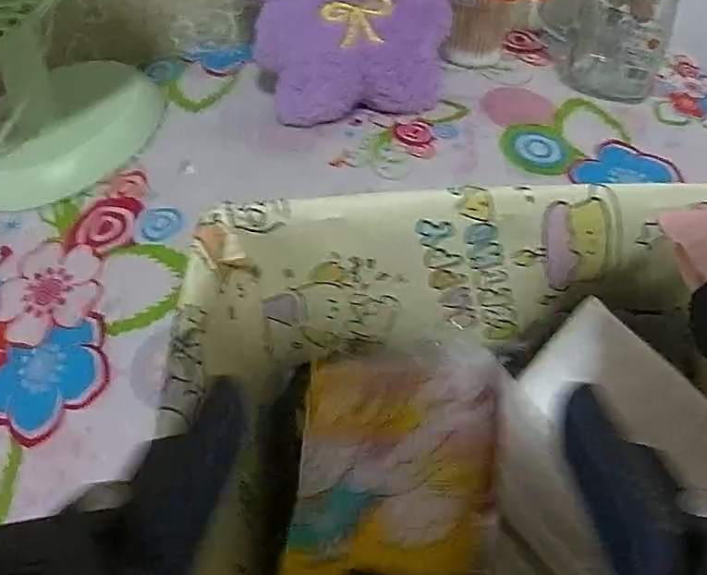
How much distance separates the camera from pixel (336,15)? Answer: 328 millimeters.
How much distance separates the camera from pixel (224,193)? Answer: 333 millimeters.
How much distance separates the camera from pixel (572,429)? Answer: 96 millimeters.
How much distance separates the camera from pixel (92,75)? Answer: 399 millimeters.
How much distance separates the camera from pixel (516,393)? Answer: 163 millimeters.
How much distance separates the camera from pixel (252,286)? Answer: 194 millimeters.
